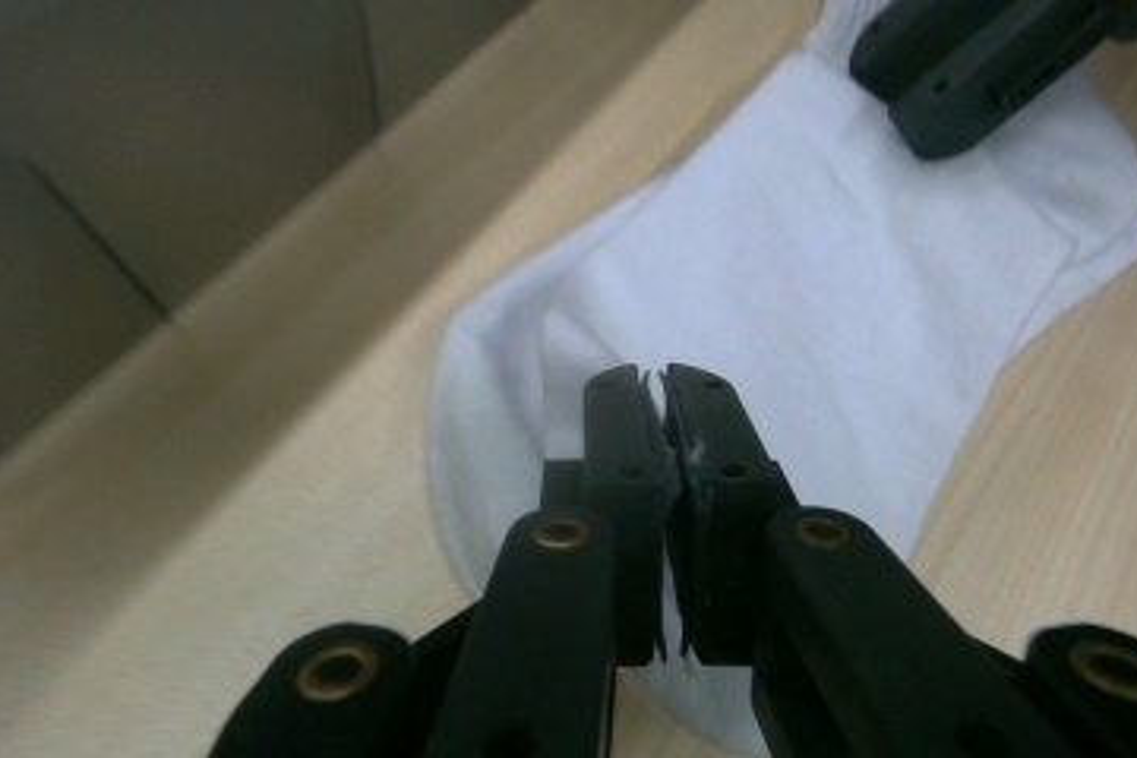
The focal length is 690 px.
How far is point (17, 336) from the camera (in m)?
0.10
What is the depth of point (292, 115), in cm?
12.4
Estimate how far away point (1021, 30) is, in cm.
14.4
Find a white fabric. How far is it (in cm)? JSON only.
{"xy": [800, 270], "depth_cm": 15.3}
